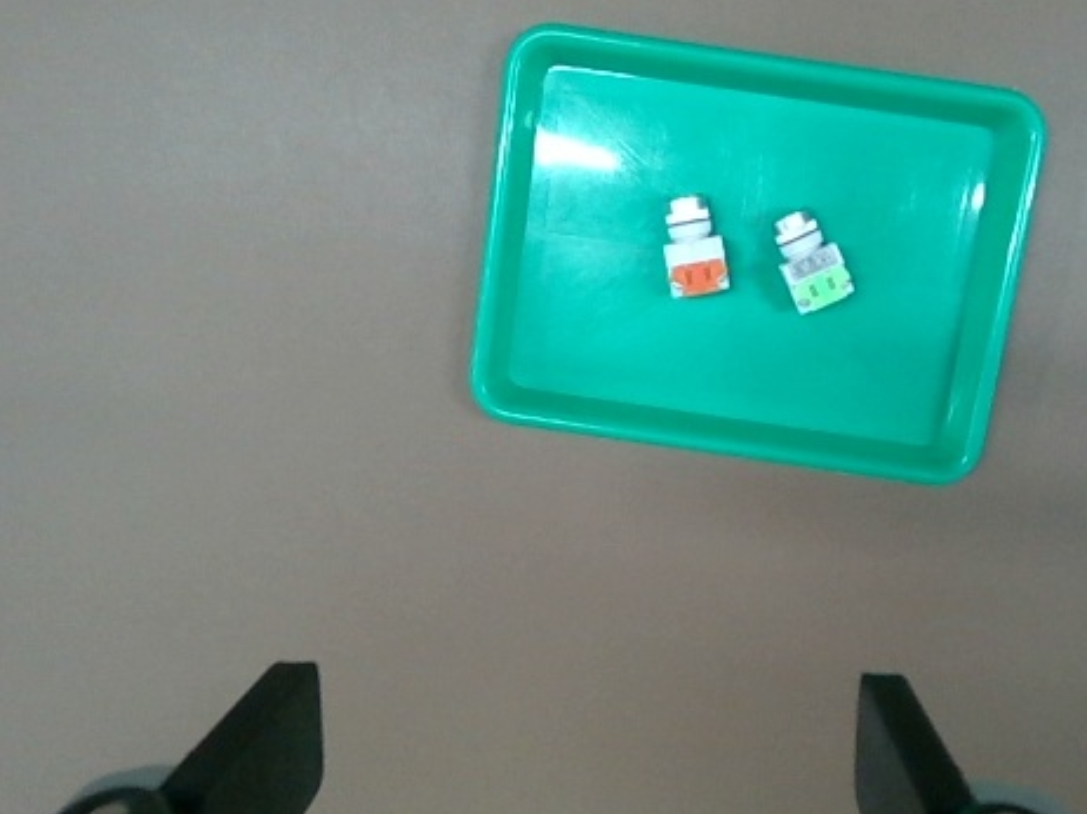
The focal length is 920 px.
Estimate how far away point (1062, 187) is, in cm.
58.8
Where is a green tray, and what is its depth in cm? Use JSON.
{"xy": [594, 347], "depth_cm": 61.5}
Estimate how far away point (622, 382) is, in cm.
61.8
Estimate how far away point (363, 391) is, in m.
0.62
